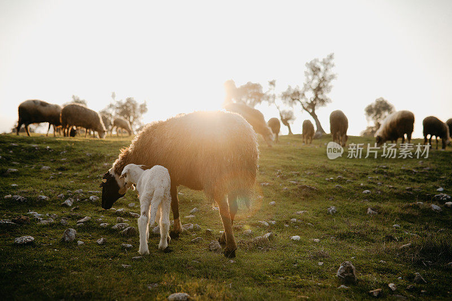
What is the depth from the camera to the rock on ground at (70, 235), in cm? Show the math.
Edges: (63, 235), (76, 235)
Real span parallel to the image plane ≈ 27.6 cm
Span in the image = 76 − 63 = 13 px
Focal length ≈ 230 px
Depth = focal length × real span ÷ span in the image = 230 × 27.6 ÷ 13 = 488.3 cm
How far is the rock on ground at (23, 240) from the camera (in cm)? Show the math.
Edges: (14, 242), (34, 237)
Real span parallel to the image plane ≈ 39.6 cm
Span in the image = √((34 − 14)² + (242 − 237)²) = 21 px
Depth = focal length × real span ÷ span in the image = 230 × 39.6 ÷ 21 = 433.7 cm
